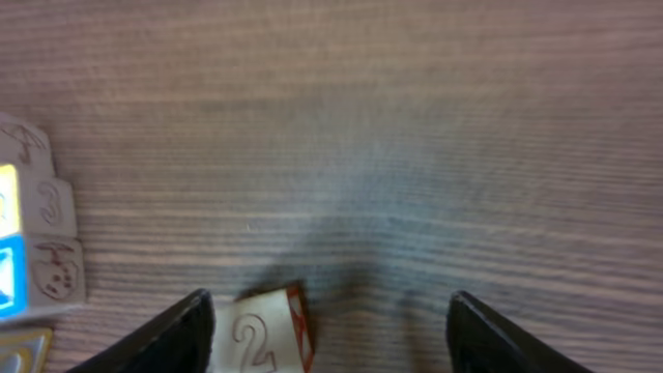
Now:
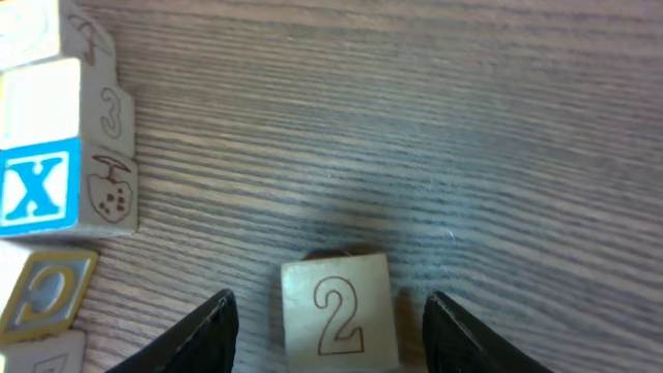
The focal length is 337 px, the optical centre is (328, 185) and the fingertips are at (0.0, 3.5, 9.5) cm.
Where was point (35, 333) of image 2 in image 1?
out of view
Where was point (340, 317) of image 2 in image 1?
[254, 346]
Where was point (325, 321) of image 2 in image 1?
[243, 351]
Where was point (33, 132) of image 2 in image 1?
out of view
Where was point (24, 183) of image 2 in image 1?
out of view
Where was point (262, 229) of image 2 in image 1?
[197, 281]
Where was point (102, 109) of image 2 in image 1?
[40, 202]
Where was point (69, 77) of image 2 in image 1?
[8, 181]
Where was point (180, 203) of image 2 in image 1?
[124, 270]
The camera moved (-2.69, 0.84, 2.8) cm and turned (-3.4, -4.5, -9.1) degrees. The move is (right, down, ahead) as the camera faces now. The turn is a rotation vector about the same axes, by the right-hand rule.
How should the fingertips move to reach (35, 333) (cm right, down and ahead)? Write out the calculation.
Same point in image 1: out of view, so can't triangulate
Estimated depth ≈ 11.3 cm
Right of the camera = (x − centre x) × depth ÷ focal length = (35 − 328) × 11.3 ÷ 337 = -9.8 cm
Down from the camera = (y − centre y) × depth ÷ focal length = (333 − 185) × 11.3 ÷ 337 = 5.0 cm
From the fingertips = (right, down, depth) − fingertips = (-9.8, 5.0, 11.3) − (0.0, 3.5, 9.5) = (-9.8, 1.5, 1.8) cm
Between the fingers? no
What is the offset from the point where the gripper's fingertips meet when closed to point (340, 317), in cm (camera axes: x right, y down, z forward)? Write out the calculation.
Same point in image 1: (254, 346)
Lens distortion: small
With the camera's turn undone = (254, 346) rotated by (3.4, 4.5, 9.1) degrees = (261, 309)
Shift in x = 261 − 340 = -79 px
Pixels from centre = 261 − 328 = -67 px
Depth = (focal length × move right − pixels from centre × move ahead) ÷ shift = (337 × (-2.69) − (-67) × 2.8) ÷ (-79) = (-906.53 − (-187.6)) ÷ (-79) = -718.93 ÷ (-79) = 9.1 cm
Right of the camera = (x − centre x) × depth ÷ focal length = (340 − 328) × 9.1 ÷ 337 = 0.3 cm
Down from the camera = (y − centre y) × depth ÷ focal length = (317 − 185) × 9.1 ÷ 337 = 3.6 cm
From the fingertips = (right, down, depth) − fingertips = (0.3, 3.6, 9.1) − (0.0, 3.5, 9.5) = (0.3, 0.1, -0.4) cm
Between the fingers? yes
